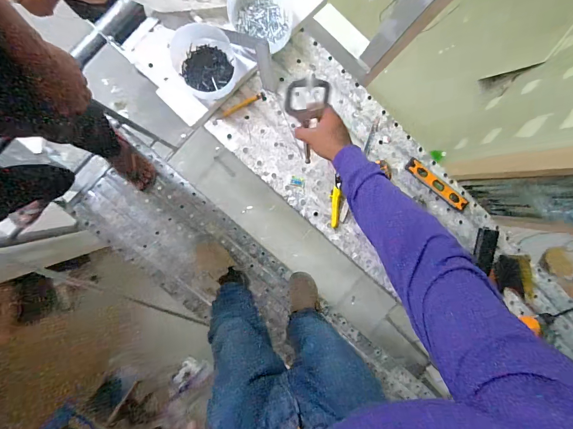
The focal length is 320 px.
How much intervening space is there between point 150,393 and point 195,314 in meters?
1.413

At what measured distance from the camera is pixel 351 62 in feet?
4.665

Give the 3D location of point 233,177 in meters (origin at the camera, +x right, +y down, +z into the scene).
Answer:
(-0.384, -0.273, 2.421)

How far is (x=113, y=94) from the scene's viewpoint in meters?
2.409

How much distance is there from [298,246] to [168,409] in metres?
1.486

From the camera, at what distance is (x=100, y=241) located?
1287mm

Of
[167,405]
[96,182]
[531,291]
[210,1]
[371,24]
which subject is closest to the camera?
[210,1]

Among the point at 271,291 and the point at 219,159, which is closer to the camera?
the point at 271,291

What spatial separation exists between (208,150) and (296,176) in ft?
5.288

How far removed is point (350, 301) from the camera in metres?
2.753

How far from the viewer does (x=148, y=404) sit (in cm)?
229.0

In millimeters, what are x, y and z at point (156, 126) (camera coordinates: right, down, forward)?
(-999, -684, 2574)

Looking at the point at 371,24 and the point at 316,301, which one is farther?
the point at 371,24

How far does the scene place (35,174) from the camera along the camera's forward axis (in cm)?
115.8

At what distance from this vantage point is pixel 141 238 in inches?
50.09

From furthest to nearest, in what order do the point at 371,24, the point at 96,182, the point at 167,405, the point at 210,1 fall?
the point at 167,405, the point at 371,24, the point at 96,182, the point at 210,1

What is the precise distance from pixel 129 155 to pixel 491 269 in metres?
1.282

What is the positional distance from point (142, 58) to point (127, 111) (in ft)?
6.114

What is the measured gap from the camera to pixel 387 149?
0.910 metres

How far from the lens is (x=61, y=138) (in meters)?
0.977

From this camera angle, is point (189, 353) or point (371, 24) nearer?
point (371, 24)

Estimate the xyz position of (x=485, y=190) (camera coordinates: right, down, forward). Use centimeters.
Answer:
(117.5, -14.0, 182.7)

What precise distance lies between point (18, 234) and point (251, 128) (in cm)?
99.3
